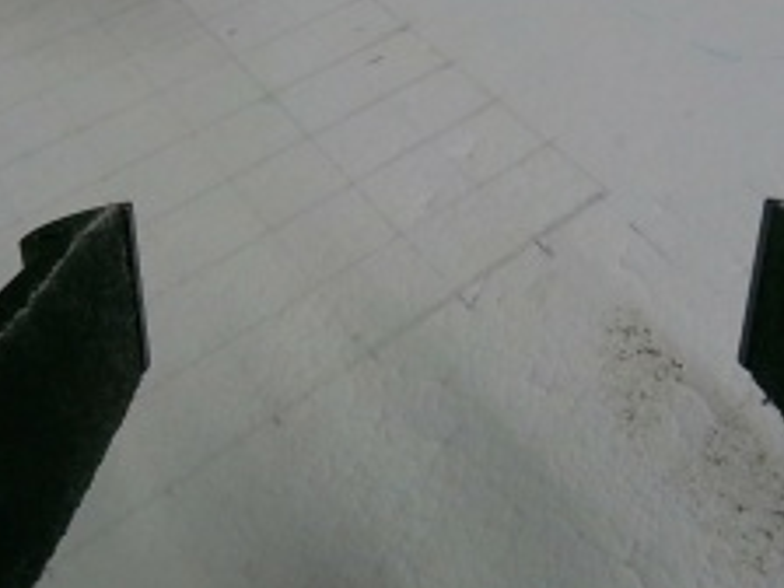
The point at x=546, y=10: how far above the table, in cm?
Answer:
0.0 cm.
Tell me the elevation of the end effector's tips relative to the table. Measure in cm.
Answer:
5.1 cm.
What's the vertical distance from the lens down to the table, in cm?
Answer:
14.4 cm.
